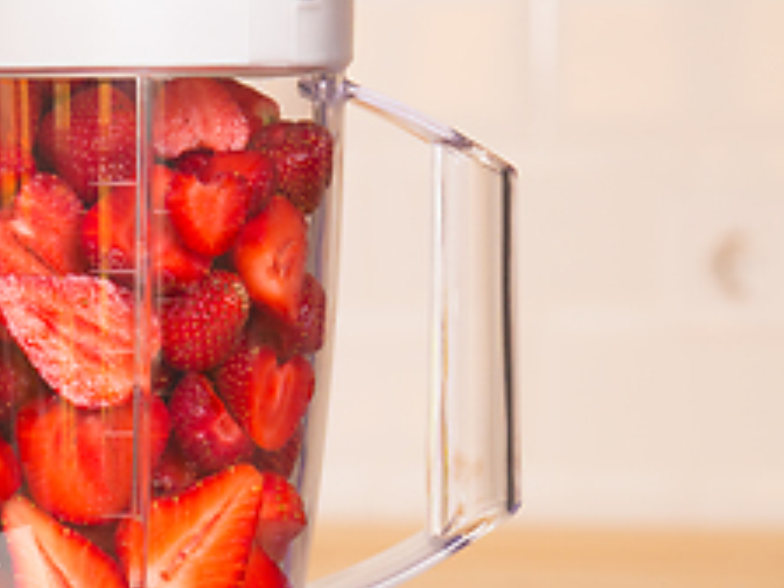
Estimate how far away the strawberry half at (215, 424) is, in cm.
116.1
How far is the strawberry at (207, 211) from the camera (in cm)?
115.3
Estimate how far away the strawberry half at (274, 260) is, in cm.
116.3
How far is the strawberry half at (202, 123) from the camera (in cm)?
114.7
